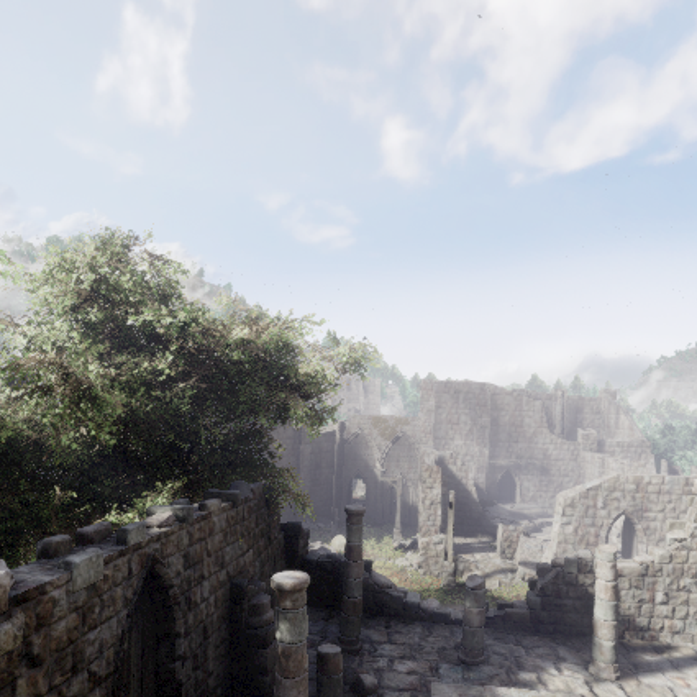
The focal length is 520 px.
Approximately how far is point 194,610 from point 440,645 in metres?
8.42

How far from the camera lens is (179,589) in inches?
378

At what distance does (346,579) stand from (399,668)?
2.63m

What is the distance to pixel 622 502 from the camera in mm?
27153

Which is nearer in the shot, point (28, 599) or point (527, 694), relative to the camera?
point (28, 599)

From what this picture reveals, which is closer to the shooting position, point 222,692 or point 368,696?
point 222,692

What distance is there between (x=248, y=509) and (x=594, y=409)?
51.4m

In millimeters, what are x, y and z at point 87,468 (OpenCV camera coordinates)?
(-6783, 3209, 13620)

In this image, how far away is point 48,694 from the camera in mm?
6253

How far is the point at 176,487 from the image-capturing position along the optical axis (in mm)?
12972

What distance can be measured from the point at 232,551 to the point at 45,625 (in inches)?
247

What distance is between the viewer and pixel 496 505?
4080 centimetres

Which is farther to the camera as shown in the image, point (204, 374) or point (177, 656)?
point (204, 374)

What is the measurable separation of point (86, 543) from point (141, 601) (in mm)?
1741

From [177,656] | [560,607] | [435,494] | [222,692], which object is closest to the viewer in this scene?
[177,656]

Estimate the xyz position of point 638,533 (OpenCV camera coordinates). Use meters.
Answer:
(15.30, 9.93, 27.02)

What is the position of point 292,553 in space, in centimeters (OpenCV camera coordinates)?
(-186, 698, 1732)

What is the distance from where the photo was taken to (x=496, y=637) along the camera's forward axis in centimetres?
1576

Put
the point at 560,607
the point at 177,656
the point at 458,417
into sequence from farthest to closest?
the point at 458,417, the point at 560,607, the point at 177,656

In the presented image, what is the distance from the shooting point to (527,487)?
46649 millimetres

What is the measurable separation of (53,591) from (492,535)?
1395 inches

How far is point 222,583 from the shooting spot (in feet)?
38.1

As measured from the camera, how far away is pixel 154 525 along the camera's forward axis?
30.5ft
